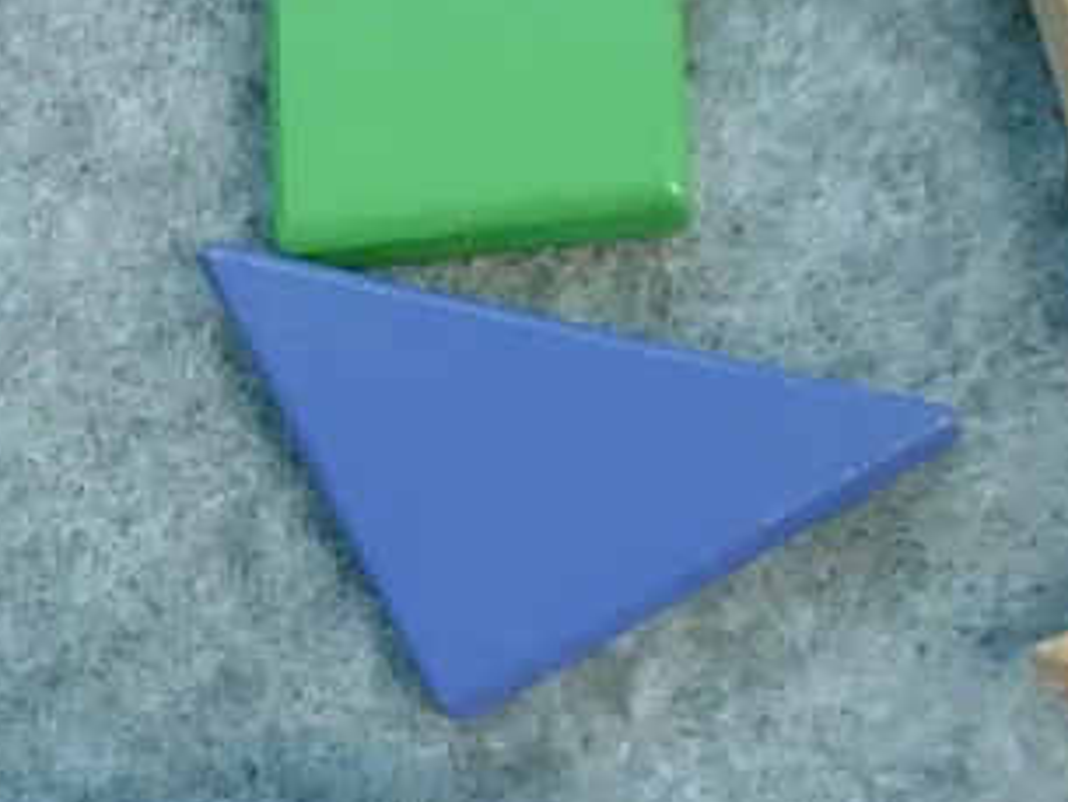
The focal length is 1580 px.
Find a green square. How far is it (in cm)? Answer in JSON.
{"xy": [477, 26], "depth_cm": 13.1}
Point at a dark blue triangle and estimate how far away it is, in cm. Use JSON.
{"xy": [572, 474], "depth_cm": 12.6}
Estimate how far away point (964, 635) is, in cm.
12.7
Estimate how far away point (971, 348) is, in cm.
12.9
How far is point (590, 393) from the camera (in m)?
0.127
